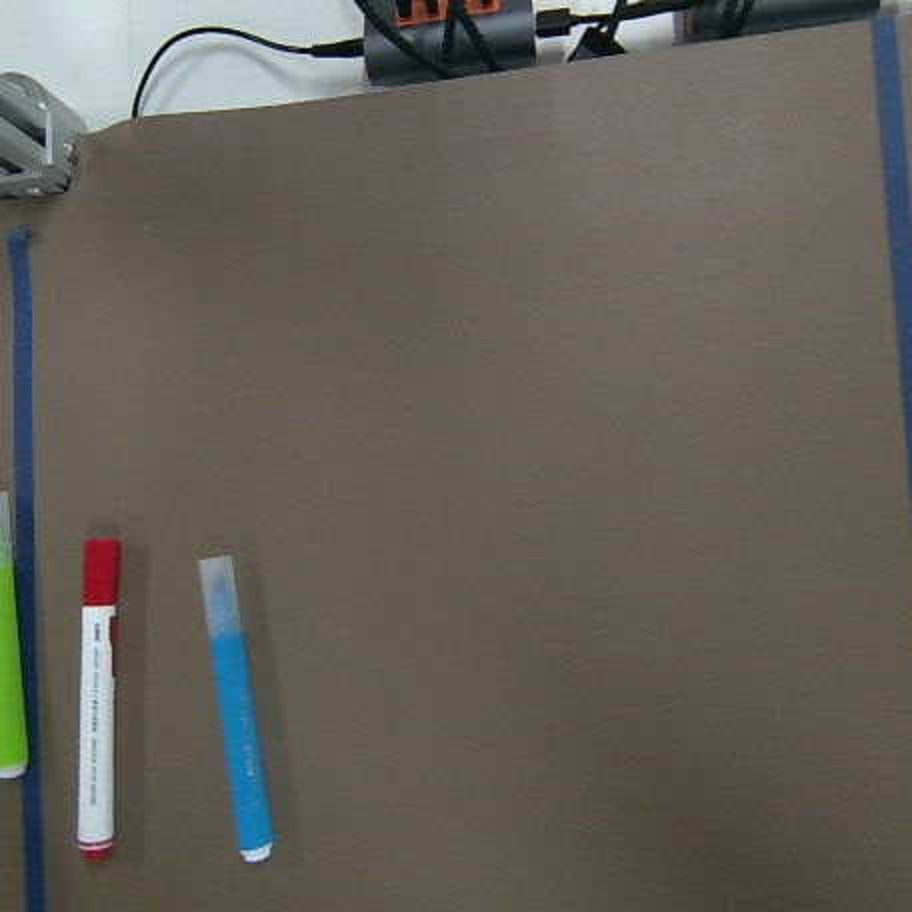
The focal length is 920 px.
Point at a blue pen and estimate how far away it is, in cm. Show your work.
Location: (239, 727)
Edge pixels: (215, 559), (258, 860)
Size in pixels = √((258 − 215)² + (860 − 559)²) = 304 px
Real size ≈ 13.4 cm
Depth = focal length × real size / size in pixels = 920 × 13.4 / 304 = 40.6 cm
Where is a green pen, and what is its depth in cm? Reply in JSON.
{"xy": [5, 677], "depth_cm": 43.8}
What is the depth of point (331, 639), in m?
0.420
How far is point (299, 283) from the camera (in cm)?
43.6
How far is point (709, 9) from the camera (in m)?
0.465
